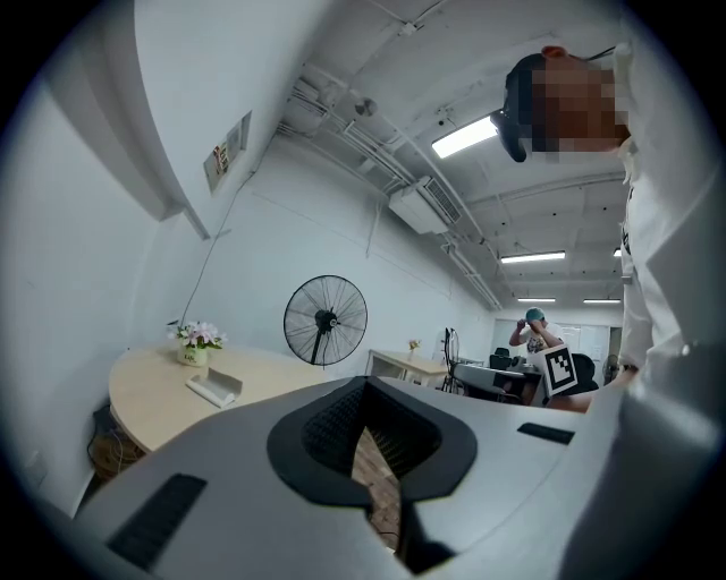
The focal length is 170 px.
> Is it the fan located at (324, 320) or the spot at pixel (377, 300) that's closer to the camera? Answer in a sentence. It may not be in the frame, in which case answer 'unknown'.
I'd say the fan located at (324, 320).
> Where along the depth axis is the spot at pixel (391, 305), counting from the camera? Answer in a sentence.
It's roughly 9.5 ft from the lens.
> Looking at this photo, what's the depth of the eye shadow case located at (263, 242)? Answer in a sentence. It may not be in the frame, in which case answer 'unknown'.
unknown
